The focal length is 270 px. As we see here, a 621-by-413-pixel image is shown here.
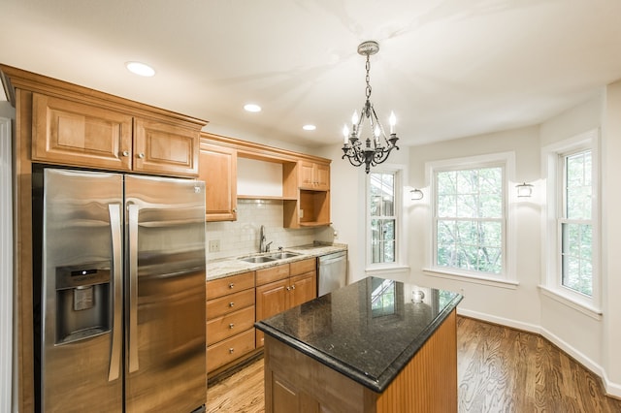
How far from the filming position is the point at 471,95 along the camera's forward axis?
2373 millimetres

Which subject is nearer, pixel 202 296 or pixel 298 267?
pixel 202 296

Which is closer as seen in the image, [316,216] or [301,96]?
[301,96]

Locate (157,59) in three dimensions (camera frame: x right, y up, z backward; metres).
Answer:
(-1.00, 0.96, -1.77)

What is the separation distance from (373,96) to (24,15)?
2221mm

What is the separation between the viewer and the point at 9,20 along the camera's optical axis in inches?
54.2

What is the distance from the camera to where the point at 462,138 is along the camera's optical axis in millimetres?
3803

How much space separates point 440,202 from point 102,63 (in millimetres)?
4169

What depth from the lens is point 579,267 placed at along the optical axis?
110 inches

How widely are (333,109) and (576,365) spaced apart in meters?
3.39

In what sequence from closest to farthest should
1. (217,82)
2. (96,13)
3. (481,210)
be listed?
(96,13), (217,82), (481,210)

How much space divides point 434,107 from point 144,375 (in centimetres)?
324

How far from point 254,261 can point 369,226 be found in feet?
5.71

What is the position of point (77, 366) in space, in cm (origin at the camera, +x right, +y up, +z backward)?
(-135, -93, -157)

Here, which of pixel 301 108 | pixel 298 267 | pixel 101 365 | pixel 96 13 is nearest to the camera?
pixel 96 13

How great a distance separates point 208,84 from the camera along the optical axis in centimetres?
214

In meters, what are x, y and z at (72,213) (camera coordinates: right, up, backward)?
(-1.36, -0.04, -1.54)

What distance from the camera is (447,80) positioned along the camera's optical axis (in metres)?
2.10

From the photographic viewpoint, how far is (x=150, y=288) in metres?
1.82

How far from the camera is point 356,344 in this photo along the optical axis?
1.17 m

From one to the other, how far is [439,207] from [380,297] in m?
2.80

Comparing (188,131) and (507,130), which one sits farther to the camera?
(507,130)

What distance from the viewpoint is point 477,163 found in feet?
12.3
